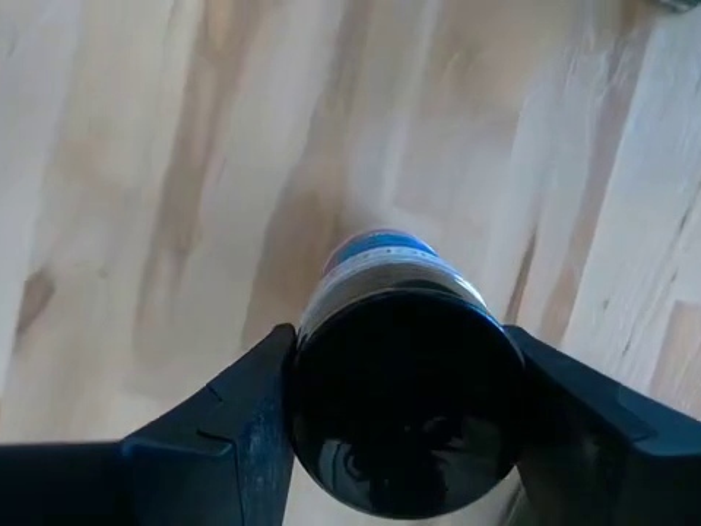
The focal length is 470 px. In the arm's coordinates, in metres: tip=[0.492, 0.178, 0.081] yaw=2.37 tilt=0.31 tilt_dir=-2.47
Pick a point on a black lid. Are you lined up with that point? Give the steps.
Black lid: pixel (402, 379)
Where the gripper would land: (400, 346)
Offset right in the picture ~ -0.003 m
Offset up in the picture ~ 0.000 m
Picture right, in the arm's axes = (cos(yaw), sin(yaw)) = (cos(2.37), sin(2.37)) = (-0.717, 0.697)
Picture up, in the arm's axes = (-sin(yaw), cos(yaw)) = (-0.697, -0.717)
Move = offset right * picture right + offset up * picture up = -0.003 * (-0.717, 0.697) + 0.000 * (-0.697, -0.717) = (0.002, -0.002) m
Goal = tip + move = (0.492, 0.178) + (0.002, -0.002) = (0.494, 0.176) m
Length of the move = sqrt(0.002**2 + (-0.002)**2) = 0.003 m
Lined up (within 0.02 m)? 0.003 < 0.02, so yes
